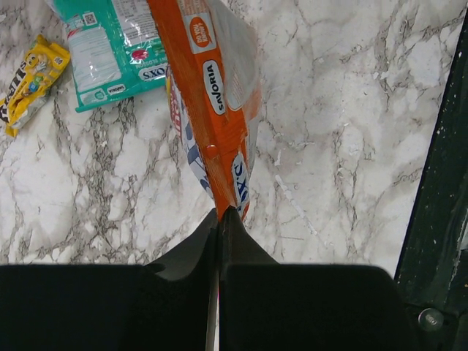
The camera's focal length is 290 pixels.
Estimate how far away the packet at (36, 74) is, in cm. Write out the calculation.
Physical span: about 12.1 cm
Opposite edges: (5, 129), (55, 43)
Span in the image = sqrt((55 - 5)^2 + (129 - 43)^2) = 99 px
Distance = focal length * physical span / span in the image = 290 * 12.1 / 99 = 35.4 cm
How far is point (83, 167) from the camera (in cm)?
37.1
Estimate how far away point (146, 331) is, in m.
0.034
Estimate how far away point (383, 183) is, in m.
0.352
